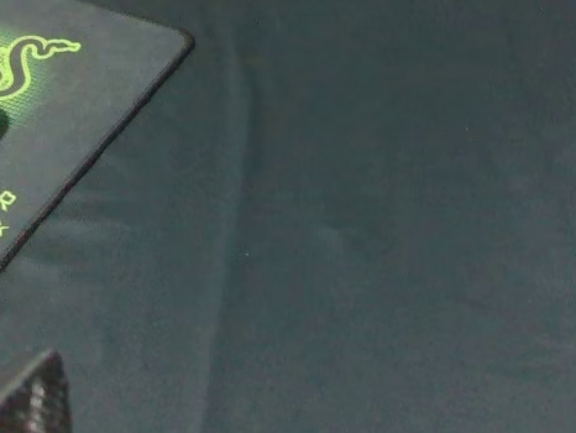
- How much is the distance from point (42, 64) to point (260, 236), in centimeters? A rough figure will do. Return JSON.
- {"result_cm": 23}
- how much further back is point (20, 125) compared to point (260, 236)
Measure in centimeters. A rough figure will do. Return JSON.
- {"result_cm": 7}
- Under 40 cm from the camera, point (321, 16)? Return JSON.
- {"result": false}
